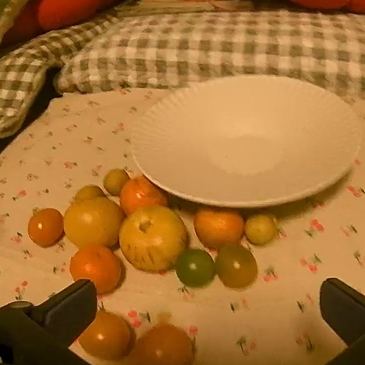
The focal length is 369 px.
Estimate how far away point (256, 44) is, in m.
0.44
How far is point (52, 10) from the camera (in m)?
0.57
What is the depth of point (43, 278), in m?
0.27
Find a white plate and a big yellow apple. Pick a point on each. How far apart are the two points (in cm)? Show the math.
White plate: pixel (245, 138), depth ≈ 37.0 cm
Big yellow apple: pixel (153, 236), depth ≈ 25.3 cm
Difference across the image ≈ 11.6 cm
Depth difference = 37.0 − 25.3 = 11.7 cm
Straight-line distance = √(difference across the image² + depth difference²) = √(11.6² + 11.7²) = 16.5 cm
